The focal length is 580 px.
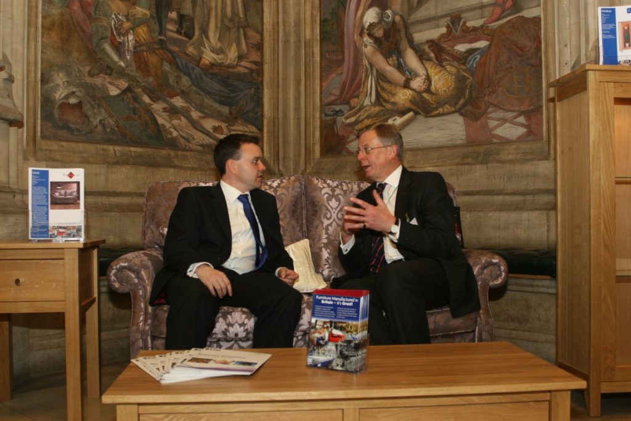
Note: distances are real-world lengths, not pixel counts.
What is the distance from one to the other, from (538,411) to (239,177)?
2187mm

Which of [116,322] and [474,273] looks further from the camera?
[116,322]

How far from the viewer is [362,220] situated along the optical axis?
3043 millimetres

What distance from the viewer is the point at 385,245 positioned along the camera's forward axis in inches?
133

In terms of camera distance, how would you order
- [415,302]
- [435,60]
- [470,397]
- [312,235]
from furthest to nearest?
[435,60] > [312,235] > [415,302] > [470,397]

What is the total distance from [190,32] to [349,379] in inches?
152

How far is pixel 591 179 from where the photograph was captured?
10.3 feet

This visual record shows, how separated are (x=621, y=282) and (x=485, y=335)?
0.81 m

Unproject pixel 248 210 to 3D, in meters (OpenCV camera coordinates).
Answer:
(-0.40, 0.00, 3.46)

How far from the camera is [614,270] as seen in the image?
123 inches

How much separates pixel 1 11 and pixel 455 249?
3.15 meters

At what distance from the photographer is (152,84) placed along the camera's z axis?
4629mm

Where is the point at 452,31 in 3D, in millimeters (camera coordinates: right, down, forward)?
(1116, -1460, 4758)

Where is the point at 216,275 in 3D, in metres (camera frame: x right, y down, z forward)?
(-0.50, 0.33, 2.97)

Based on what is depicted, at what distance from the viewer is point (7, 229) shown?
3596 millimetres

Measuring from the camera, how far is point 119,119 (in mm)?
4438

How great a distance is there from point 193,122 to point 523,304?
298 centimetres

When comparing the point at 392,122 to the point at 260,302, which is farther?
the point at 392,122

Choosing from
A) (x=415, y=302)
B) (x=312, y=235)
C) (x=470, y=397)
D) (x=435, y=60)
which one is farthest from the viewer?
(x=435, y=60)

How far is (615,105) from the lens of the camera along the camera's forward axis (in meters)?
3.29

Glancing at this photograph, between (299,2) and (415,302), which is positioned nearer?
(415,302)

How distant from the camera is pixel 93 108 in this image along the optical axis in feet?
14.1

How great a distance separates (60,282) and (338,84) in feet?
10.6
